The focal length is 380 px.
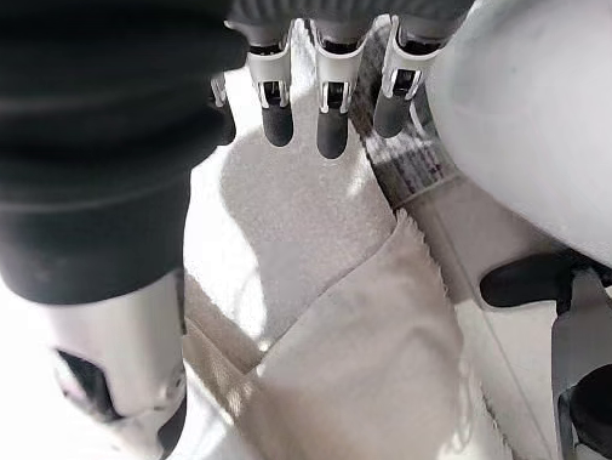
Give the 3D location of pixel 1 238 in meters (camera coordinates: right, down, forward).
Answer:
(-0.057, 0.002, 0.067)

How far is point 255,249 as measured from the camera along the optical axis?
1.333ft

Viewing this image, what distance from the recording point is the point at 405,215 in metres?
0.503

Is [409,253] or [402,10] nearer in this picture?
[402,10]

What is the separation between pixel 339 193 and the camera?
442mm

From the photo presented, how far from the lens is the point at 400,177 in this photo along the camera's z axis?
548 mm

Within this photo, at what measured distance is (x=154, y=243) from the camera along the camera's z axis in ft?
0.277

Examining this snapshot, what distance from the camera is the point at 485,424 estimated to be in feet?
1.801

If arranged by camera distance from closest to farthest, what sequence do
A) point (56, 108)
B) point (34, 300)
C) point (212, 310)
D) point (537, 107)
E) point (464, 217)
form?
point (56, 108) < point (34, 300) < point (537, 107) < point (212, 310) < point (464, 217)

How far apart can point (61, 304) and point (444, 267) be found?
58.5 centimetres

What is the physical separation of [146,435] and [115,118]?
0.319 ft

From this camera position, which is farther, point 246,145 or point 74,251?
point 246,145

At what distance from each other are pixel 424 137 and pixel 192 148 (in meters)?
0.506

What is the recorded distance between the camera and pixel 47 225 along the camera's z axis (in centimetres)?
6.7

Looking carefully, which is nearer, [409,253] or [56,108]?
[56,108]

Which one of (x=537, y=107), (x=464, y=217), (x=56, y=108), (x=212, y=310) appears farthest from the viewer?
(x=464, y=217)

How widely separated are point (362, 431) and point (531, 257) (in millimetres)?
376

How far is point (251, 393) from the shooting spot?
0.391 meters

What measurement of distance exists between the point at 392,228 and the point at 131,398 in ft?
1.353

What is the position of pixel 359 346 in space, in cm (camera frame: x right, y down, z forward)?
(6.1, 13.5, 44.3)

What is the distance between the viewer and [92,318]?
3.22 inches

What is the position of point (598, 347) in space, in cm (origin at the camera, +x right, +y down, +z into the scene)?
(27.6, 11.2, 37.7)

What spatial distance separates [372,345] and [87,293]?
0.410 meters
